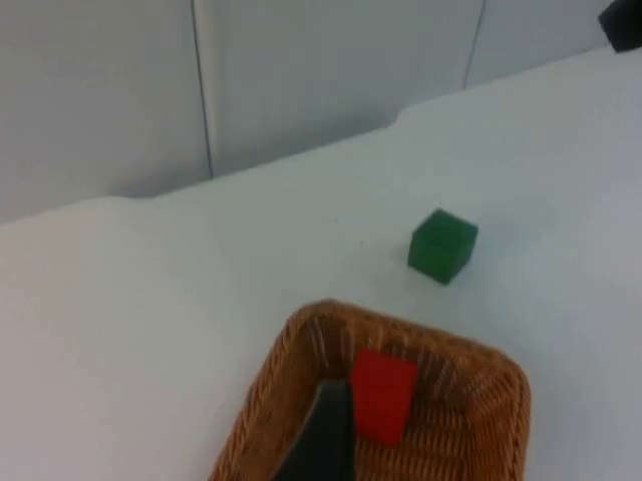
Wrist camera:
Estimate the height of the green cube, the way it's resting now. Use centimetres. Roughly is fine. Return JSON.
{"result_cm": 5}

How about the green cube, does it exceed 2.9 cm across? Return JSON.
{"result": true}

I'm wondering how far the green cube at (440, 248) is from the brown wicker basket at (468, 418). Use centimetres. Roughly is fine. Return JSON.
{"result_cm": 17}

